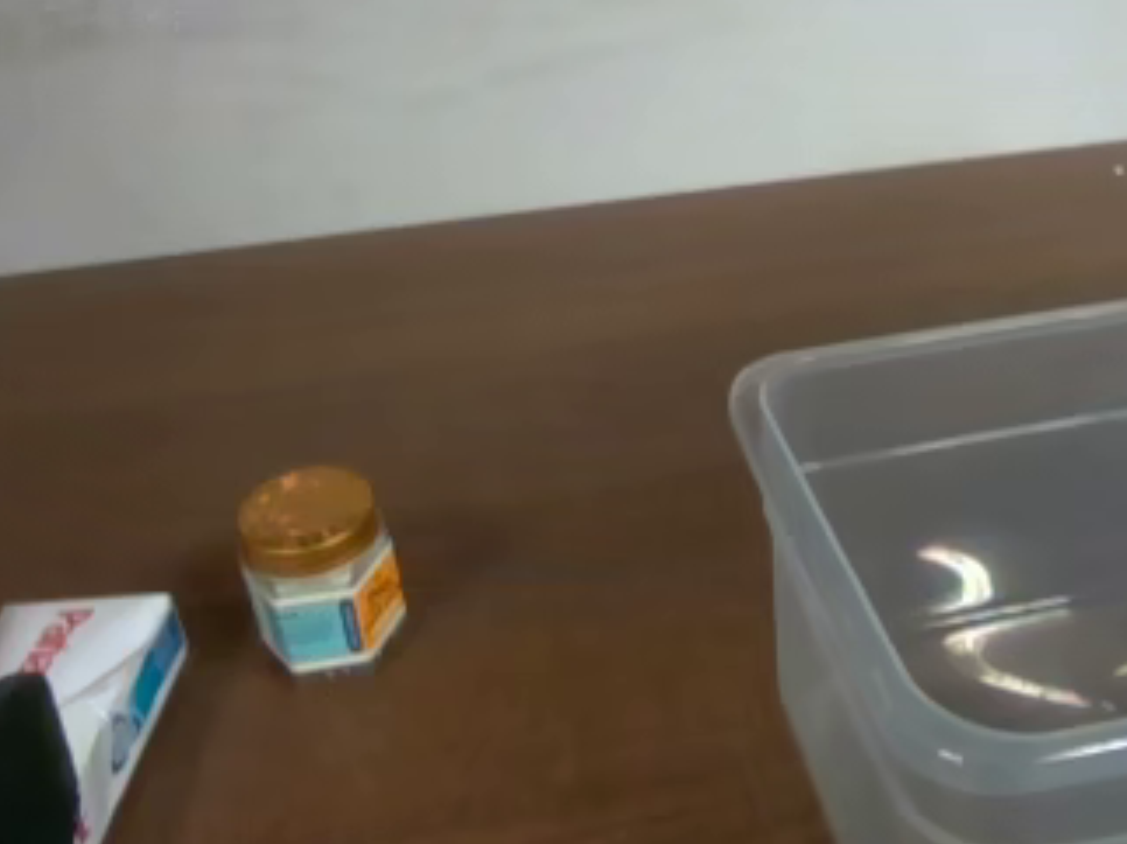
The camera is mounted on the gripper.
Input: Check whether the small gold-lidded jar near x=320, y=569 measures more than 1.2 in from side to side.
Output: yes
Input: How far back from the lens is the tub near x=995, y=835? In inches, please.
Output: I'd say 8.0 in.
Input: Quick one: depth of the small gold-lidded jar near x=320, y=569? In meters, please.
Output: Roughly 0.318 m.
